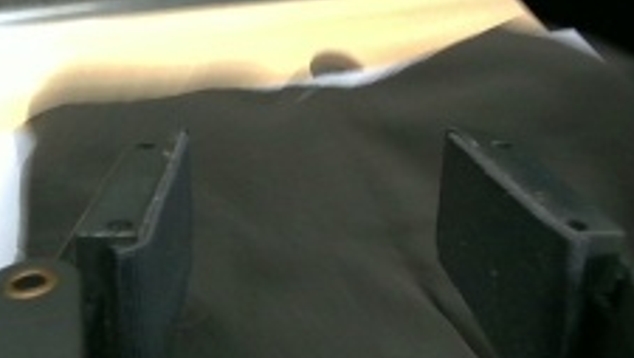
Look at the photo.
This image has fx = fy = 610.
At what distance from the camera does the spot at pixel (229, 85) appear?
about 43.3 centimeters

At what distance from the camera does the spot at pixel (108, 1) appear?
about 135.9 centimeters

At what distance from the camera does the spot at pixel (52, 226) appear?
about 29.5 centimeters

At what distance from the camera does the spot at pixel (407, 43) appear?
about 52.8 centimeters

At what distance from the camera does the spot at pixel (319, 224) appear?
about 34.1 centimeters

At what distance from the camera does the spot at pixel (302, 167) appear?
about 36.2 centimeters

